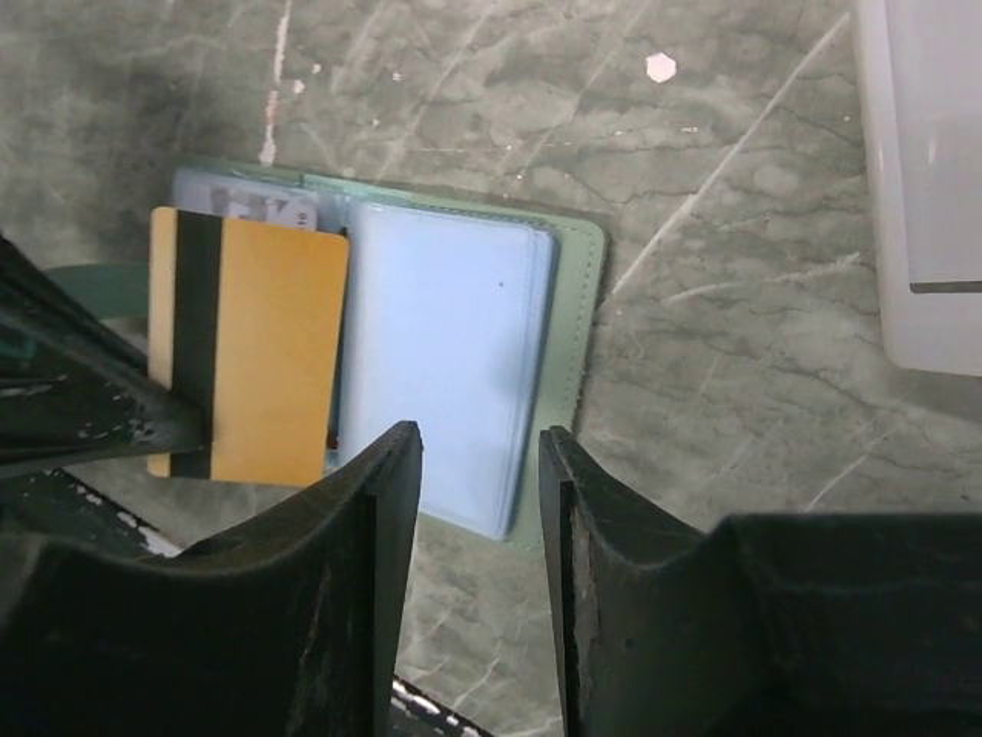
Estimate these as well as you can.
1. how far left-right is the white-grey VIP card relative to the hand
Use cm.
9.4 left
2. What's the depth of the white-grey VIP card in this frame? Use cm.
19.7
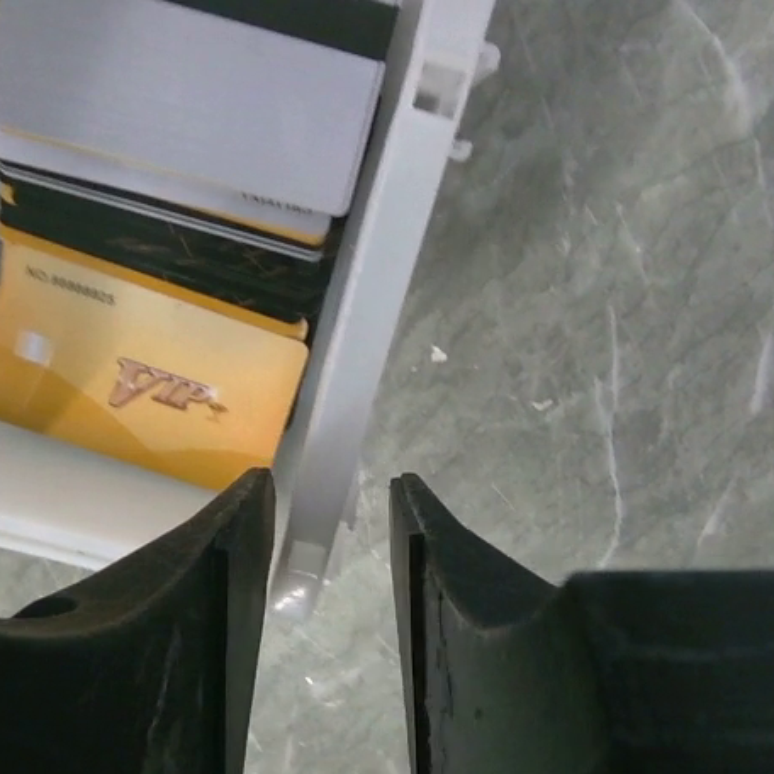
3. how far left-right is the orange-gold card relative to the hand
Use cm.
6.2 left
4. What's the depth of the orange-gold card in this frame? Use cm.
18.0
